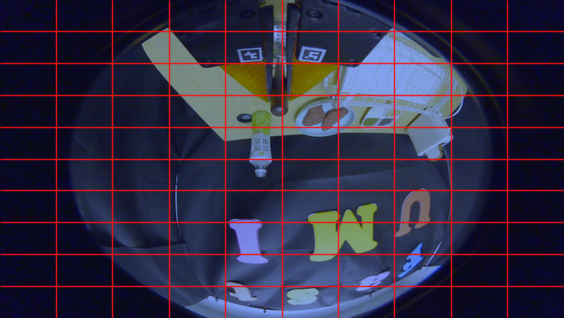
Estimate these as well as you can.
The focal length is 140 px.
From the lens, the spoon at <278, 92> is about 0.107 metres away.
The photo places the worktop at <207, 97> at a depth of 0.323 metres.
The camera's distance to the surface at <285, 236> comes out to 0.521 metres.
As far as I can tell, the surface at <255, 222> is 0.550 metres from the camera.
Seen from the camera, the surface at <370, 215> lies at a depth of 0.494 metres.
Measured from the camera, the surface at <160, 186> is 0.520 metres away.
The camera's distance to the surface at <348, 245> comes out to 0.460 metres.
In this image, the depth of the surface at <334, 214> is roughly 0.530 metres.
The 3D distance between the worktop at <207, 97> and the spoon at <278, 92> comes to 0.315 metres.
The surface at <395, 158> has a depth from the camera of 0.554 metres.
